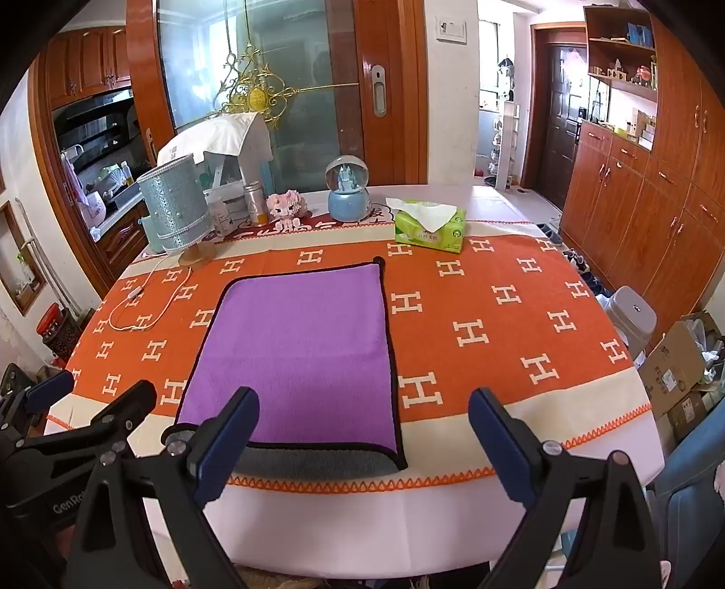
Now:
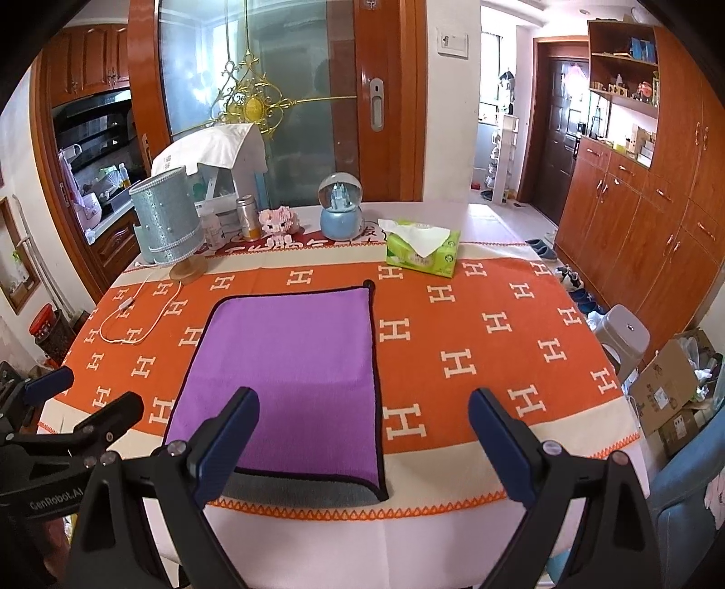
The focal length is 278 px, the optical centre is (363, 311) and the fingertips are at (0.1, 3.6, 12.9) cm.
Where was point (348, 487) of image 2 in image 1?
[367, 456]
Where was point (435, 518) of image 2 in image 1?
[455, 487]
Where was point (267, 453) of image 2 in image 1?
[282, 427]
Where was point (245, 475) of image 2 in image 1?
[261, 450]
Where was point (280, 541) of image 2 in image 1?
[297, 517]
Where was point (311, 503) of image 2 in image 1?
[329, 476]
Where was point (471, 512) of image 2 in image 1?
[490, 480]
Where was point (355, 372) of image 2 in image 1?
[369, 344]
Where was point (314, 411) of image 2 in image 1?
[329, 383]
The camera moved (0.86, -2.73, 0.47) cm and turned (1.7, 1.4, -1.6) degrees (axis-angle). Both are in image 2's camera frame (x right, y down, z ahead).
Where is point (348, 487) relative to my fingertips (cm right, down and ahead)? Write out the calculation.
In image 1: (367, 456)
Lens distortion: too large to triangulate
Estimated depth: about 23.7 cm
Right of the camera: about -1.5 cm
Down from the camera: about 17.6 cm
Offset = (right, down, depth) - fingertips = (-1.5, 17.6, 23.7) - (0.1, 3.6, 12.9) = (-1.6, 14.0, 10.8) cm
Would the fingertips close on that exact spot? no
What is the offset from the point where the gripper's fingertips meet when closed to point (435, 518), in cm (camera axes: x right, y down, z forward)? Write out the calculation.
In image 1: (455, 487)
Lens distortion: too large to triangulate
Estimated depth: about 22.5 cm
Right of the camera: about 7.6 cm
Down from the camera: about 21.8 cm
Offset = (right, down, depth) - fingertips = (7.6, 21.8, 22.5) - (0.1, 3.6, 12.9) = (7.5, 18.2, 9.6) cm
Would the fingertips close on that exact spot? no
